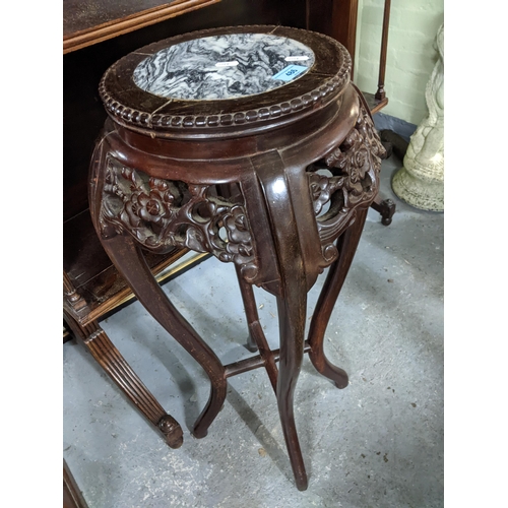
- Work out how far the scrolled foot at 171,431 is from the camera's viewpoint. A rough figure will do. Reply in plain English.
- In this image, the depth of the scrolled foot at 171,431 is roughly 1560 mm.
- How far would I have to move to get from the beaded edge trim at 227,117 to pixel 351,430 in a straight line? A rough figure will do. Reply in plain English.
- In the real scene, the beaded edge trim at 227,117 and pixel 351,430 are separated by 850 mm, point to point.
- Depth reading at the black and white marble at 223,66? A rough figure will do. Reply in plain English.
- The range from the camera to the black and white marble at 223,66 is 1156 mm.
